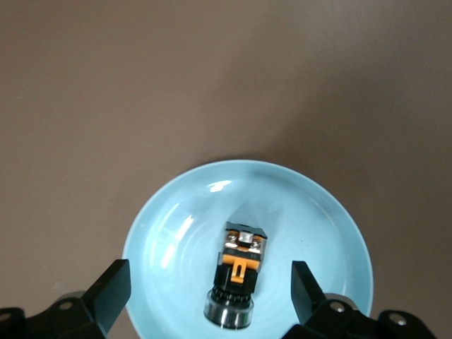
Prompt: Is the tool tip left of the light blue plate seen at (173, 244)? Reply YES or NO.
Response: NO

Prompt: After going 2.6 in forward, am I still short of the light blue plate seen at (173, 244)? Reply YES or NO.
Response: NO

